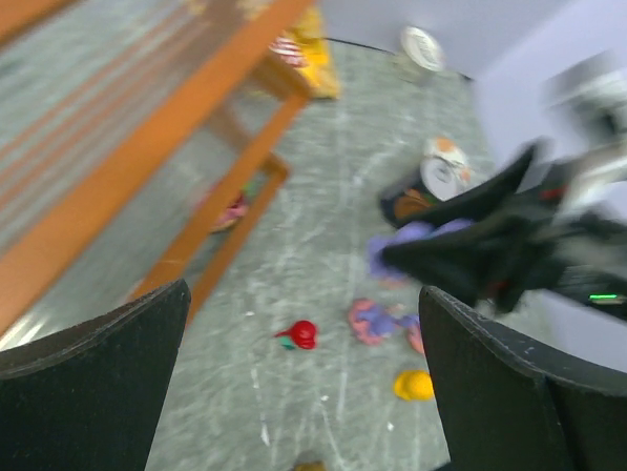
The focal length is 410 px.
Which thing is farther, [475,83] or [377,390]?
[475,83]

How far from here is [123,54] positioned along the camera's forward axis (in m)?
0.220

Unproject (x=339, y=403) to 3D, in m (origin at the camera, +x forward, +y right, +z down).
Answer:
(0.520, 0.034, 0.214)

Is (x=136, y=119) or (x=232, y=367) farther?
(x=232, y=367)

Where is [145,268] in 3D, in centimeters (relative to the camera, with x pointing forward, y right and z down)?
(31.5, -12.9, 2.5)

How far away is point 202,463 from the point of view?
42.6 centimetres

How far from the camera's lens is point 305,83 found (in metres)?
0.430

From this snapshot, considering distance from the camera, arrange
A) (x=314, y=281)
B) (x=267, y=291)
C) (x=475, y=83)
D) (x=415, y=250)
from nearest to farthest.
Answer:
(x=415, y=250), (x=267, y=291), (x=314, y=281), (x=475, y=83)

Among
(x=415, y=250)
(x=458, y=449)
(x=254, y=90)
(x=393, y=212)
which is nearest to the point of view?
(x=458, y=449)

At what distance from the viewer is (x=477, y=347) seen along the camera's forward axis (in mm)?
91

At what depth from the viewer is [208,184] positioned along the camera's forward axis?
0.371 m

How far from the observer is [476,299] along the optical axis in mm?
270

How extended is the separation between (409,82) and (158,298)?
31.24 inches

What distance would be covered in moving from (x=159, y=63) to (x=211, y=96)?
0.115 feet

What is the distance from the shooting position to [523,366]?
75mm

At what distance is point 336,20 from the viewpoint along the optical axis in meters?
0.718

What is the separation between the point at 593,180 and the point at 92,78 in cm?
26.5

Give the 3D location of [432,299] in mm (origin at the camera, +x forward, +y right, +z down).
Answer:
(129, 38, 20)

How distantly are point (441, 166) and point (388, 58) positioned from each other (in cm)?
31.7

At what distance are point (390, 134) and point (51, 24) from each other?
23.55 inches

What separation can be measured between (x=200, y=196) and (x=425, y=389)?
377 mm

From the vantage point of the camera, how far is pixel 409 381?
1.779 ft

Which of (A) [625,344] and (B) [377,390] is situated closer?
(B) [377,390]
